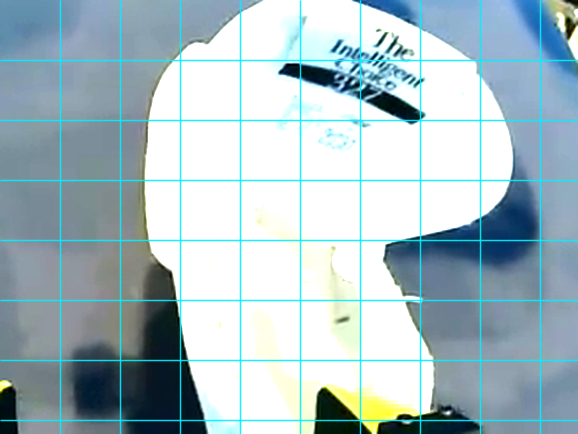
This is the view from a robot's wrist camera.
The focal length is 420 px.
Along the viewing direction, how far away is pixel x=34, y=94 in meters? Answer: 0.237
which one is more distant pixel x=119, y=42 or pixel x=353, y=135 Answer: pixel x=119, y=42
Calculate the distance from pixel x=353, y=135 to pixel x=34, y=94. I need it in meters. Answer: 0.233
